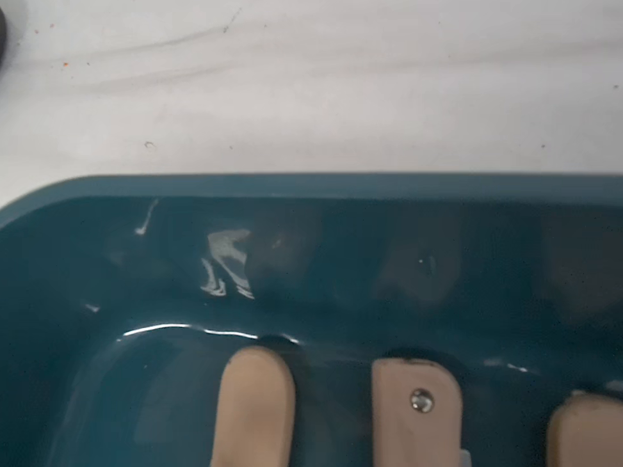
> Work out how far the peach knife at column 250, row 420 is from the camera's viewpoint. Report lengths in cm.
11.5 cm.
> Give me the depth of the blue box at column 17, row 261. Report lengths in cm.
10.0 cm.
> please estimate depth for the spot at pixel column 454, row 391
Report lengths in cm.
11.5 cm.
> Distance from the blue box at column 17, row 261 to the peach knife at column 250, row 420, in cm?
7.5 cm.
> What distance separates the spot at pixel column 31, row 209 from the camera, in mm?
95 mm.
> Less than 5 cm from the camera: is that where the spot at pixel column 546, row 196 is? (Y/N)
N.
